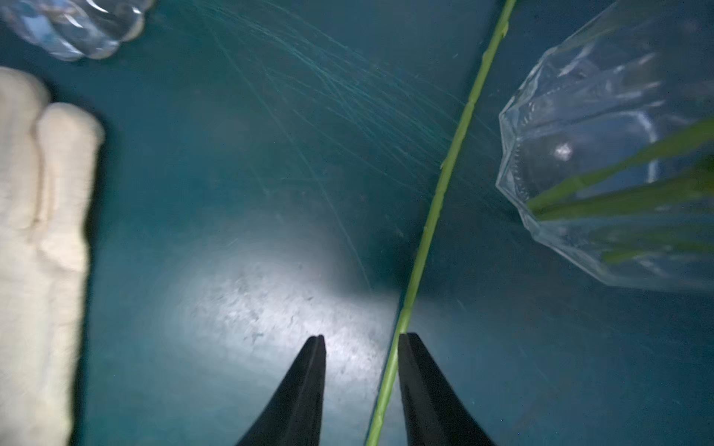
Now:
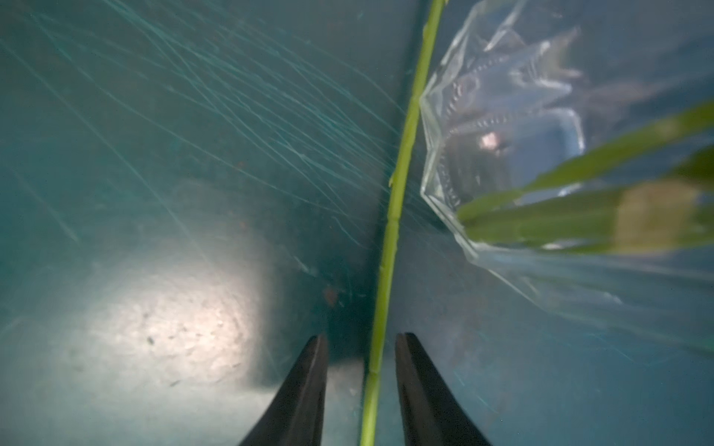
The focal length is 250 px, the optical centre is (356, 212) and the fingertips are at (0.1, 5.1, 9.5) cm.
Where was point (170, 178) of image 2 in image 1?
[322, 163]
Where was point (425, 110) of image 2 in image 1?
[504, 123]
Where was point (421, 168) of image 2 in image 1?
[497, 168]
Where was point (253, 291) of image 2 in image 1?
[364, 245]
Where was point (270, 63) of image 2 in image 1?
[390, 91]
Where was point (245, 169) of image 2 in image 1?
[368, 160]
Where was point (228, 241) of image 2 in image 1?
[352, 208]
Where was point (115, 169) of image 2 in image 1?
[293, 156]
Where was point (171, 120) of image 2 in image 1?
[327, 127]
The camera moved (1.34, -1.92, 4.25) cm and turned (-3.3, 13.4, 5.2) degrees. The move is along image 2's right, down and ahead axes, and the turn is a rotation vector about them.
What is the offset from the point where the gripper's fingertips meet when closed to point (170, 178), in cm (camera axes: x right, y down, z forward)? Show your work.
Same point in image 1: (322, 163)
Lens distortion: small
Corrected for the turn = (322, 163) rotated by (3.3, -13.4, -5.2) degrees = (253, 150)
Shift in x = 253 − 170 = 83 px
Pixels from centre = 253 − 356 = -103 px
Depth = (focal length × move right − pixels from centre × move ahead) / shift = (250 × 1.34 − (-103) × 4.25) / 83 = (335 − (-437.75)) / 83 = 772.75 / 83 = 9.3 cm
Right of the camera = (x − centre x) × depth / focal length = (170 − 356) × 9.3 / 250 = -6.9 cm
Down from the camera = (y − centre y) × depth / focal length = (178 − 212) × 9.3 / 250 = -1.3 cm
From the fingertips = (right, down, depth) − fingertips = (-6.9, -1.3, 9.3) − (0.1, 5.1, 9.5) = (-7.0, -6.4, -0.2) cm
Between the fingers? no
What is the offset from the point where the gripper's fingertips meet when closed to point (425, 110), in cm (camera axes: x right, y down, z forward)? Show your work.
Same point in image 1: (504, 123)
Lens distortion: small
Corrected for the turn = (504, 123) rotated by (3.3, -13.4, -5.2) degrees = (428, 106)
Shift in y = 106 − 110 = -4 px, too small to triangulate
Depth ≈ 11.2 cm
Right of the camera ≈ 3.1 cm
Down from the camera ≈ -4.2 cm
From the fingertips = (right, down, depth) − fingertips = (3.1, -4.2, 11.2) − (0.1, 5.1, 9.5) = (3.0, -9.3, 1.7) cm
Between the fingers? no
